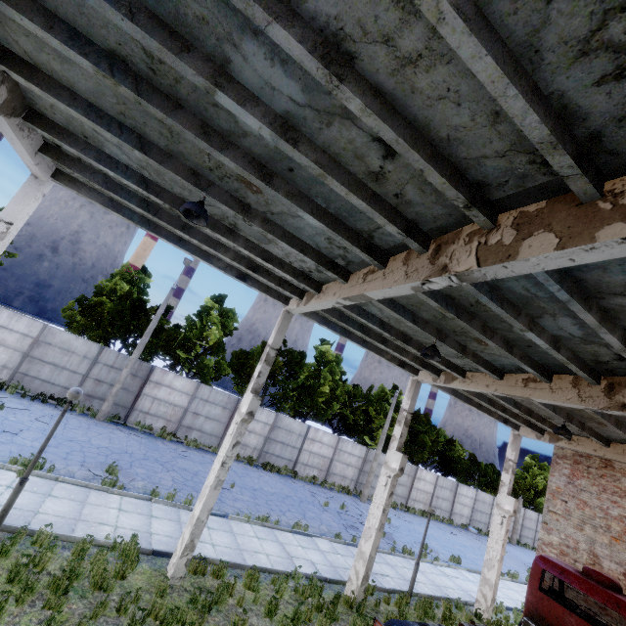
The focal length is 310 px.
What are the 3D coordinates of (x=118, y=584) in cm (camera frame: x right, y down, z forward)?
(-423, 591, 682)

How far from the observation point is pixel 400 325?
352 inches

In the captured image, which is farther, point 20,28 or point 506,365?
point 506,365

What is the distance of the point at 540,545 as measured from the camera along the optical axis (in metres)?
12.9

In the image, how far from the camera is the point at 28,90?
17.5 ft

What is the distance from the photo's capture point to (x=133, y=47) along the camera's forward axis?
3916 mm

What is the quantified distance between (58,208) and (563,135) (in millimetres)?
94896

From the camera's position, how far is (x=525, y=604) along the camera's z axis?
377 inches

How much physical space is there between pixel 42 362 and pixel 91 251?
7118 cm

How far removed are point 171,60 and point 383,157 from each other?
2738 mm

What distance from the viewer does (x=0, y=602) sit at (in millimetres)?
5199

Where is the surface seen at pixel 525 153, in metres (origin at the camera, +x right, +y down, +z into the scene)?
(2.26, -1.70, 3.32)

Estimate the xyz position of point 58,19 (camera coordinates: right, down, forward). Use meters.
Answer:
(-3.15, -3.64, 3.88)

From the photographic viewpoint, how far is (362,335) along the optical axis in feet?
32.9

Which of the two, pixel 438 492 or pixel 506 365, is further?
pixel 438 492

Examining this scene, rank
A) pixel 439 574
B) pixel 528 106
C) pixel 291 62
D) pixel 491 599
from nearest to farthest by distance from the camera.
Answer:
pixel 528 106, pixel 291 62, pixel 491 599, pixel 439 574

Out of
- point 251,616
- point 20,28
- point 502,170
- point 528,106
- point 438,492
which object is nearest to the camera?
point 528,106

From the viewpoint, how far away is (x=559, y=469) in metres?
13.5

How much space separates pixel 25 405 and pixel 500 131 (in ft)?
68.7

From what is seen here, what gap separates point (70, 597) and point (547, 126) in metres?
10.7

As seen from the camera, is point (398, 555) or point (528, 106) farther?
point (398, 555)

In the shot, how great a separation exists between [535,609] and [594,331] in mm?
9246

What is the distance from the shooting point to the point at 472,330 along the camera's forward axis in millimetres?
7020
